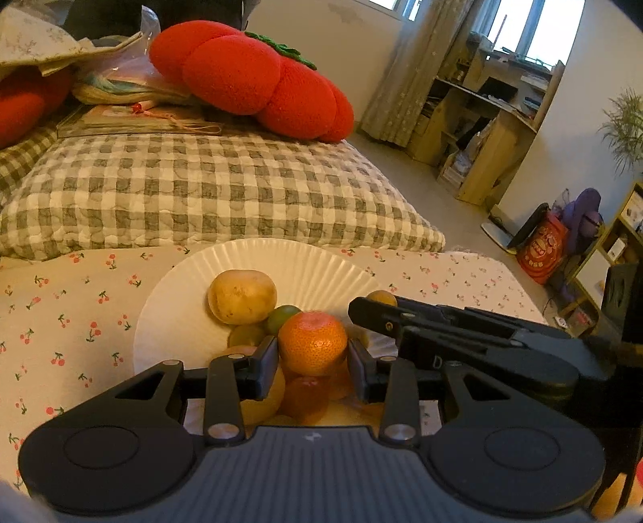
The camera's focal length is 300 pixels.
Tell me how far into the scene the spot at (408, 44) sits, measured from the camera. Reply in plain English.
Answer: The range from the camera to the spot at (408, 44) is 162.7 centimeters.
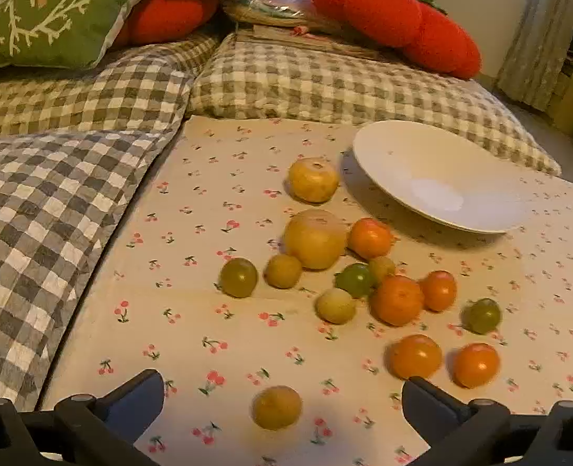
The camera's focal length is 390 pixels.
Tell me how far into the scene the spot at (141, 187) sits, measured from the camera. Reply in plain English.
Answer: The range from the camera to the spot at (141, 187) is 38.8 centimeters.
